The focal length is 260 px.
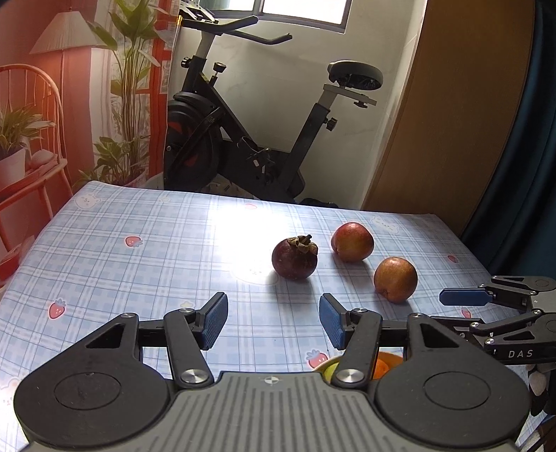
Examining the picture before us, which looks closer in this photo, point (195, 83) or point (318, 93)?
point (195, 83)

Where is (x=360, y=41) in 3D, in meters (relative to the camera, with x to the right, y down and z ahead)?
(0.380, -0.855, 0.954)

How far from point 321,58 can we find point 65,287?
4.172 ft

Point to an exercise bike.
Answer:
(242,138)

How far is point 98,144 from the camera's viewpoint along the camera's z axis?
734 millimetres

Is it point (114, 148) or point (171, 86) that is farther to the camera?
point (171, 86)

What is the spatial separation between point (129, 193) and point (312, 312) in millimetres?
404

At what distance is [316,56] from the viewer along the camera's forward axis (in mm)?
1049

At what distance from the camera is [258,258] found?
37.7 centimetres

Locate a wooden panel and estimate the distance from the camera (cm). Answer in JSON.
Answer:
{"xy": [454, 102], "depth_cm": 48.9}

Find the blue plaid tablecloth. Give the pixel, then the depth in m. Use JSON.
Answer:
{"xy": [136, 272], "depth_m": 0.307}

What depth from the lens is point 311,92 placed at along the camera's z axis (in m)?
1.16

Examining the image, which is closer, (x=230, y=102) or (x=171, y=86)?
(x=171, y=86)

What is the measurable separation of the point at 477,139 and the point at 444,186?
0.533 feet

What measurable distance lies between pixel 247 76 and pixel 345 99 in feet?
1.69

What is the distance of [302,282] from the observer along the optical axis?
0.35m

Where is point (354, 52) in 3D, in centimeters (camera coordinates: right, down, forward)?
(35.7, -80.6, 98.9)

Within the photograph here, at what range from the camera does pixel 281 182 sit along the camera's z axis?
1.12 m

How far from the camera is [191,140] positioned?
111.6cm

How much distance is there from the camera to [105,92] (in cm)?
66.7

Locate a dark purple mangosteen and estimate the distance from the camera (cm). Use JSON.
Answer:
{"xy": [294, 258], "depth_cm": 32.6}
